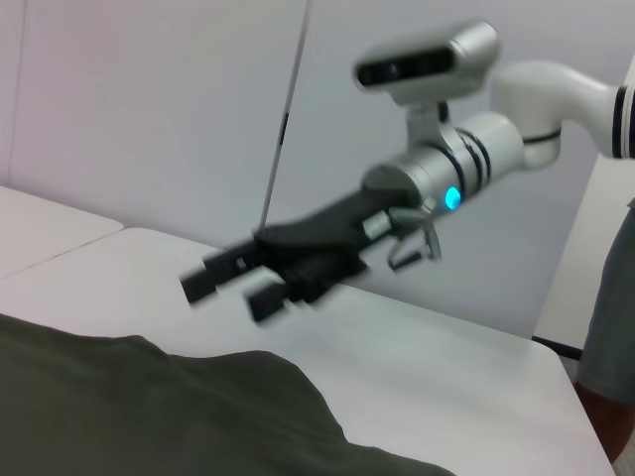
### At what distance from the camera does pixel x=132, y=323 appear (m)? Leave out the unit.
0.56

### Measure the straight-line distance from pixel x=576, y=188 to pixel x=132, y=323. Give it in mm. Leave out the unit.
538

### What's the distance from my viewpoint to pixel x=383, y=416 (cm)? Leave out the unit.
50

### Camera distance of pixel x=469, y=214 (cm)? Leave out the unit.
76

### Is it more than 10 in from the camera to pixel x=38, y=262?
Yes.

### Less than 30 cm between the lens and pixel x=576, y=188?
No.

